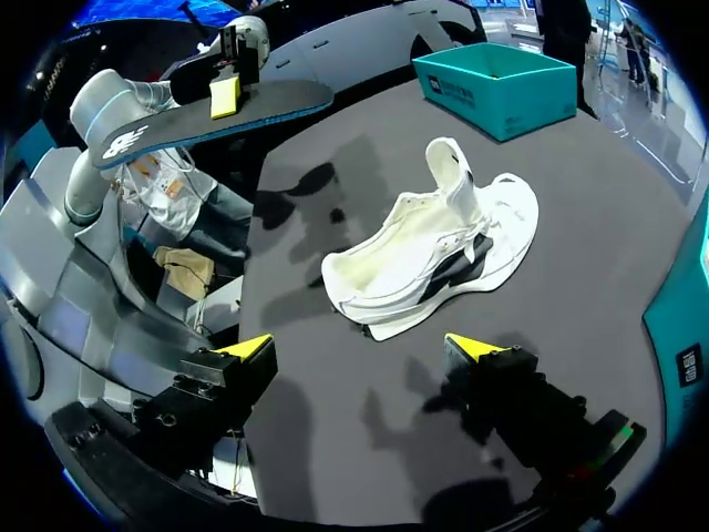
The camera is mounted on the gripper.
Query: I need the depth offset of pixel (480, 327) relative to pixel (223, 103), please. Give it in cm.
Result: Approx. 10 cm
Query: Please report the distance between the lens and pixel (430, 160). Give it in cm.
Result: Approx. 19 cm
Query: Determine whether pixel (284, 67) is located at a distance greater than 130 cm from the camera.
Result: Yes
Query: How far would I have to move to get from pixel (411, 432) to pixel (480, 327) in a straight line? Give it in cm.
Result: Approx. 14 cm
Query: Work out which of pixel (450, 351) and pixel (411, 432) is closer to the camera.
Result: Pixel (450, 351)
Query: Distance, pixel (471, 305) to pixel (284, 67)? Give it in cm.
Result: Approx. 257 cm
